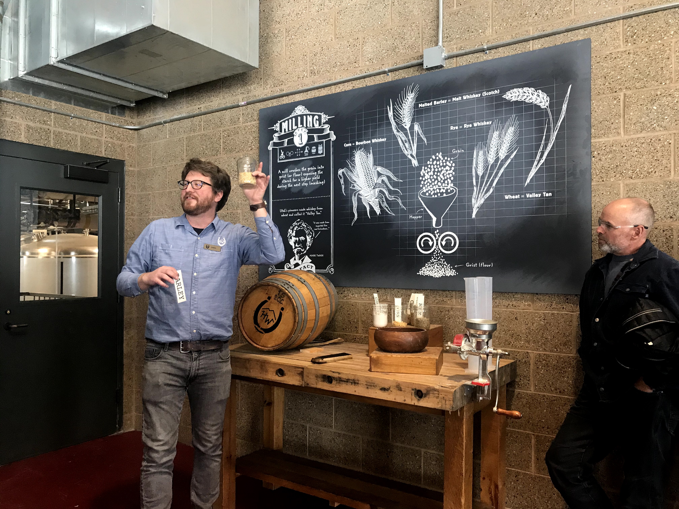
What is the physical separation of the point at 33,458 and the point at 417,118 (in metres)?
3.72

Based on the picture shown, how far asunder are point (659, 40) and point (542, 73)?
52cm

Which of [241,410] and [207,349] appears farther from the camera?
[241,410]

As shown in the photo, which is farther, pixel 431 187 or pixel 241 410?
pixel 241 410

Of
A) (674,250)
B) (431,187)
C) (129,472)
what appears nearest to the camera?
(674,250)

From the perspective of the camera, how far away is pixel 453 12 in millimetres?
2979

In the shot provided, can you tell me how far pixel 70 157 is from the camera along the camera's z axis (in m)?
4.20

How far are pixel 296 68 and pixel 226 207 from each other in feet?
3.81

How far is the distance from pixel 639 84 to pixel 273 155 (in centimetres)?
228

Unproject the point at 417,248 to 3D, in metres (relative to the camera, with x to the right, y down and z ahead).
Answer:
(0.46, -0.04, 3.06)

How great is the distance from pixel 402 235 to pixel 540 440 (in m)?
1.36

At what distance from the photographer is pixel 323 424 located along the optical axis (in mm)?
3447

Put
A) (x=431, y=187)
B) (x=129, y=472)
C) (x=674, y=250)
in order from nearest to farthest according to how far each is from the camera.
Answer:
(x=674, y=250)
(x=431, y=187)
(x=129, y=472)

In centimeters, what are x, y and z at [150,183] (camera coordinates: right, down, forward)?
(-168, -63, 454)

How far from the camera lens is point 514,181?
2.76m

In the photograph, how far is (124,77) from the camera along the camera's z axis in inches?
153

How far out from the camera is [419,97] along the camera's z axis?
307cm

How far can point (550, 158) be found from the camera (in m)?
2.66

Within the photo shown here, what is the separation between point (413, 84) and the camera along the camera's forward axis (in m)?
3.09

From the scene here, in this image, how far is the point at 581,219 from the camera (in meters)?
2.58

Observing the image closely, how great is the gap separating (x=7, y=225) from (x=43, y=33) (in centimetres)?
141

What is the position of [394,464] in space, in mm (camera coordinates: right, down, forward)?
(338, 1291, 3150)

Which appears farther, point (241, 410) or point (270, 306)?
point (241, 410)
